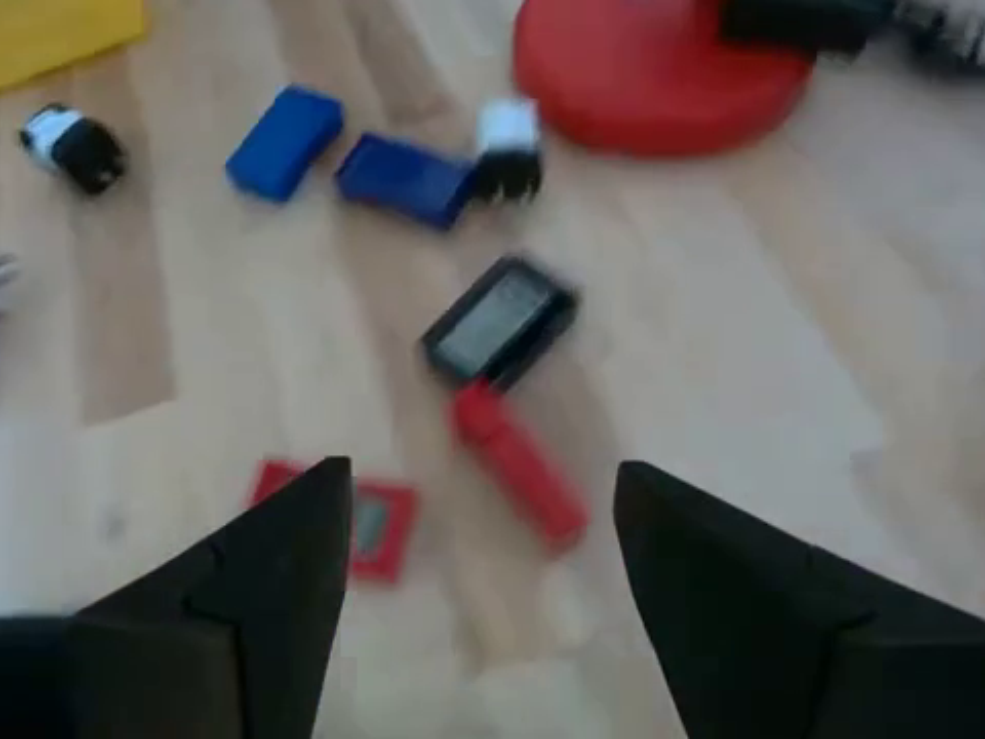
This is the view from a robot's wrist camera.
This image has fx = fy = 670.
Give the along-axis distance from the fingertip plane to the red bar located at column 489, row 430.
A) 11.6 cm B) 5.9 cm
Answer:
A
What is the lateral distance, with direction, from the gripper tips to the red bar located at column 489, row 430?
Answer:
Right by 1.2 cm.
